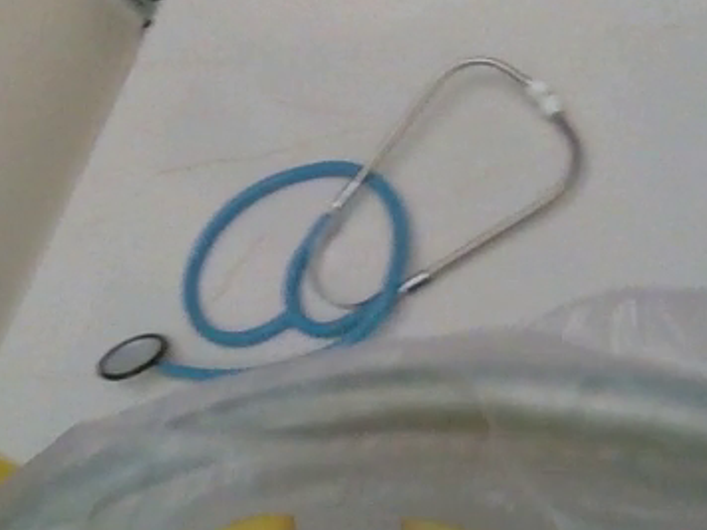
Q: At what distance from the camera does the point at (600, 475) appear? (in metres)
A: Approximately 0.344 m
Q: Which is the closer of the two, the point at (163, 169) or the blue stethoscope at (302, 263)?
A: The blue stethoscope at (302, 263)
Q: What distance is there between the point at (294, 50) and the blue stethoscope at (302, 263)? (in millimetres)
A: Approximately 173 mm
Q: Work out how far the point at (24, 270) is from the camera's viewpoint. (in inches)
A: Approximately 25.8 in
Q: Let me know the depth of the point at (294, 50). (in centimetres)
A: Approximately 55.0 cm
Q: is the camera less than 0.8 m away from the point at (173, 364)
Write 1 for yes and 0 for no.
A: 1
